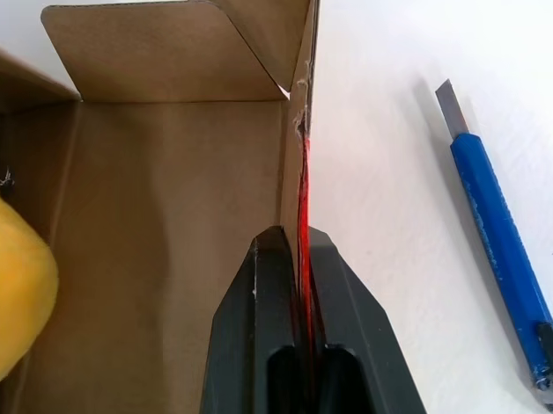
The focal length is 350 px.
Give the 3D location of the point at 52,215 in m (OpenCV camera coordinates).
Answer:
(-0.098, 0.004, 0.149)

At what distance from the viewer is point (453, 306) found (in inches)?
5.61

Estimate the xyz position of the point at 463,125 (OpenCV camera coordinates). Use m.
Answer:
(0.084, -0.037, 0.156)

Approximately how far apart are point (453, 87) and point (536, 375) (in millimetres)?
128

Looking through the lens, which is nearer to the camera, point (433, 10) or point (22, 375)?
point (22, 375)

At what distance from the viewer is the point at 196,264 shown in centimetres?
13.8

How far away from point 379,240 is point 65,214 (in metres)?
0.137

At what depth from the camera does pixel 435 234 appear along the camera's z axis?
0.498ft

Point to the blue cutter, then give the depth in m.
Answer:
[497, 234], 0.138 m

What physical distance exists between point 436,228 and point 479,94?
7.1 cm

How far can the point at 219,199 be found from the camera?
147mm

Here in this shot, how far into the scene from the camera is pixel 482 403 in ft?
0.433

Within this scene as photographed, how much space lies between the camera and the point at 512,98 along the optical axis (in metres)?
0.167

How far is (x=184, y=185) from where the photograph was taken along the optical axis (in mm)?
152

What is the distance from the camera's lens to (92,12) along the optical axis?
0.397 feet

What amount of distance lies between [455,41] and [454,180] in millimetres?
75

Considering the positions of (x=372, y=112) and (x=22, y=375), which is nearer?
(x=22, y=375)
